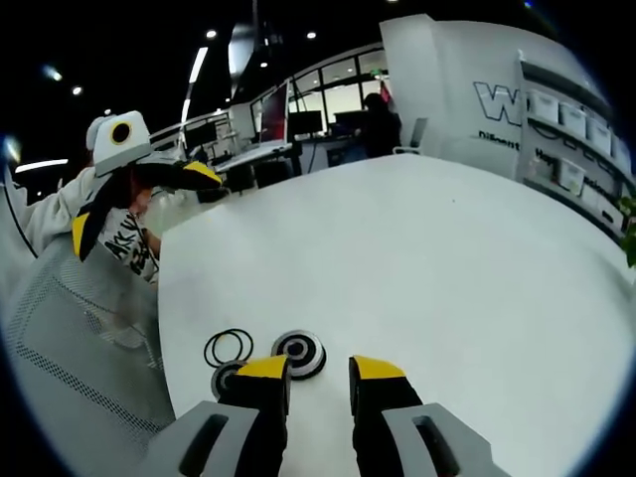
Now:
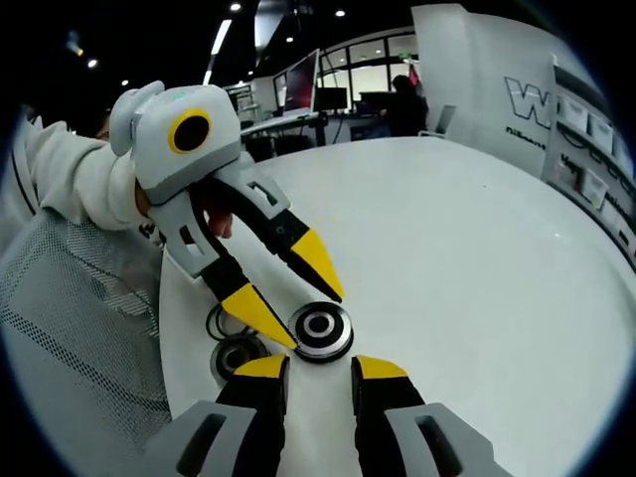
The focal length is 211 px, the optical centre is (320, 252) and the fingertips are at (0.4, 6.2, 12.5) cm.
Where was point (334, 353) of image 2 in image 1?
[309, 371]
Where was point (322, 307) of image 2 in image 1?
[298, 335]
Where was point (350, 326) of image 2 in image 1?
[322, 349]
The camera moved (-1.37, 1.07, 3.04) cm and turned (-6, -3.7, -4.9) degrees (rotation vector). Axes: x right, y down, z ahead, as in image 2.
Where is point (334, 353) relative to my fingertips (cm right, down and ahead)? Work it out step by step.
In image 1: (309, 371)
Lens distortion: too large to triangulate
Depth by eye ≈ 12.2 cm
Right of the camera ≈ 0.8 cm
Down from the camera ≈ 6.4 cm
From the fingertips = (right, down, depth) − fingertips = (0.8, 6.4, 12.2) − (0.4, 6.2, 12.5) = (0.4, 0.2, -0.3) cm
Is that point where the fingertips would close? yes
